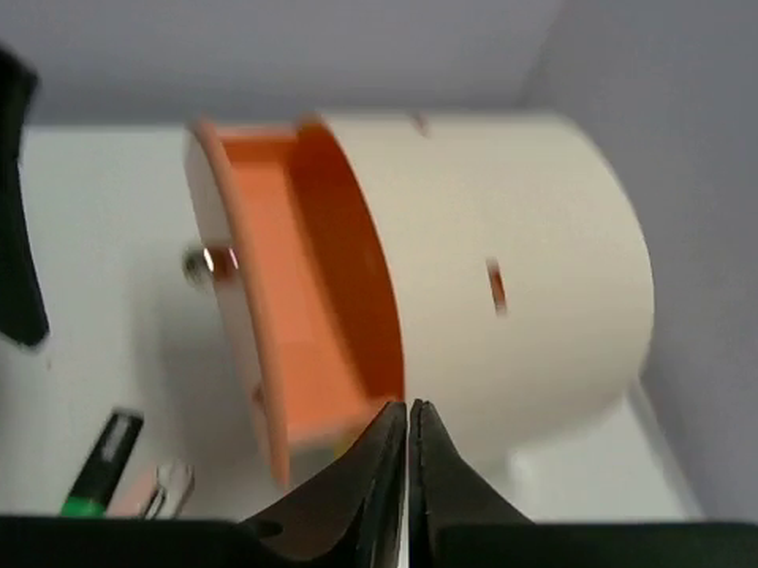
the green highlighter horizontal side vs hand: left
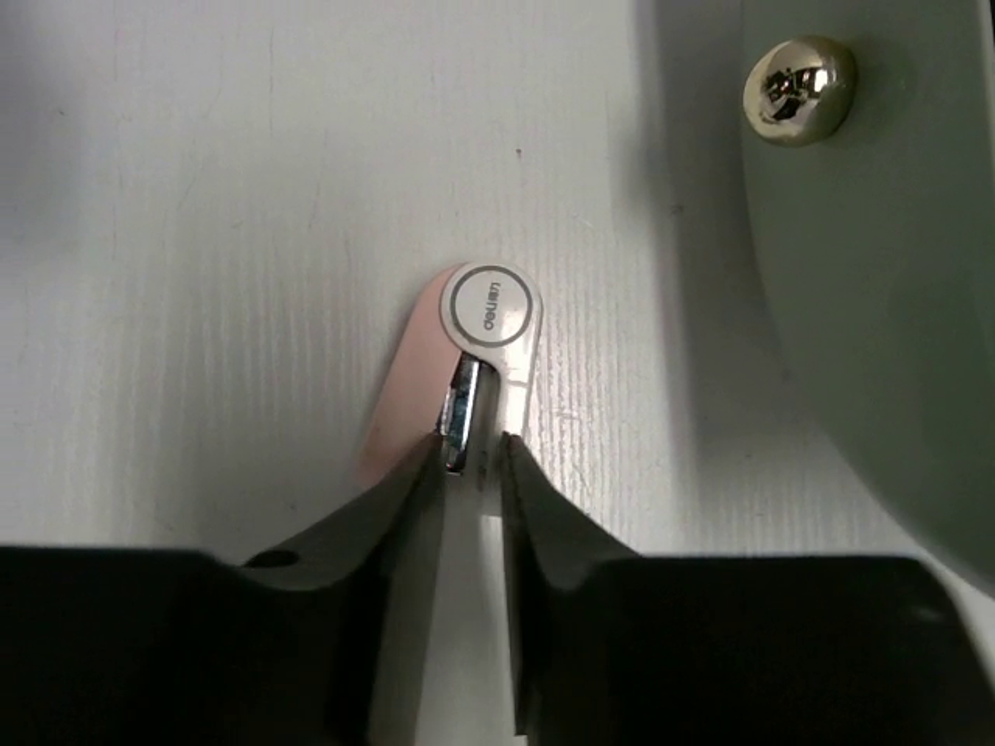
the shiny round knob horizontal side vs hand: right
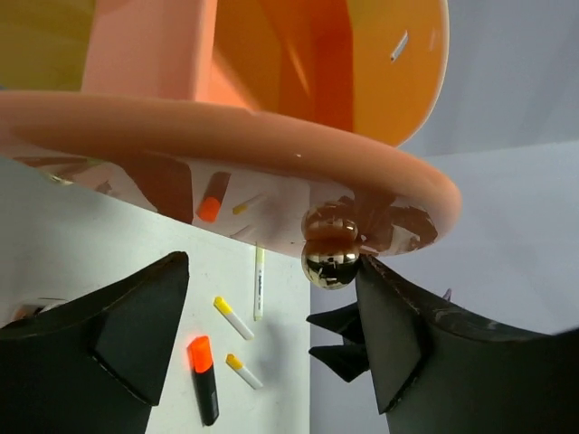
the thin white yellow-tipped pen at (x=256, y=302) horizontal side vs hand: left
